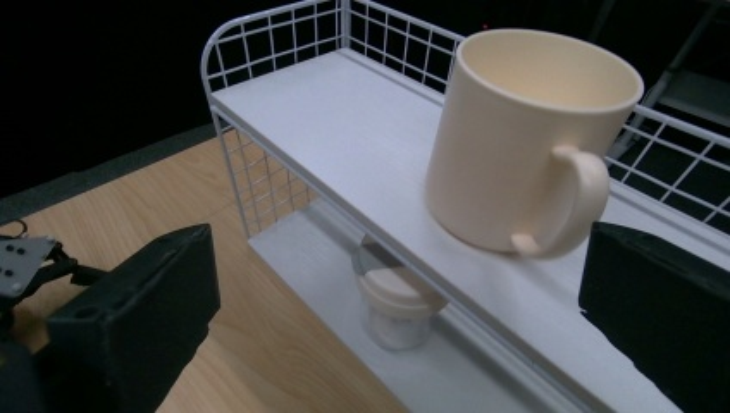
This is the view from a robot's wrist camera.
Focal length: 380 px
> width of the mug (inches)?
Around 3 in, I'd say.
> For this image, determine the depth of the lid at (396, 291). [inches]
It's 11 in away.
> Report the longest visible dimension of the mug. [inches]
close to 5 in
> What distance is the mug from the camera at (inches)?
Estimated at 8 in.
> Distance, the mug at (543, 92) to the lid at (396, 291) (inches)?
Looks like 6 in.
